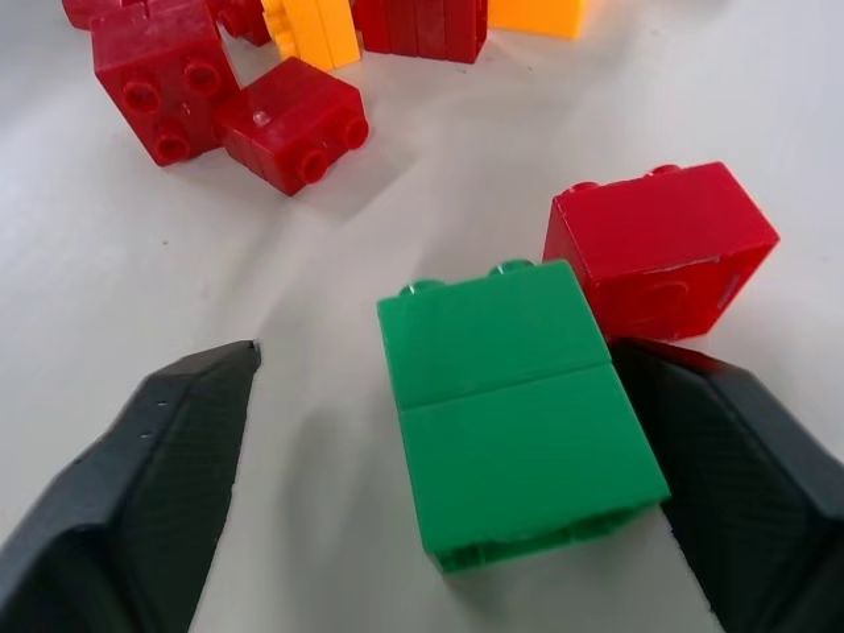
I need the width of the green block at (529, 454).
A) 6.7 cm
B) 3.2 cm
B)

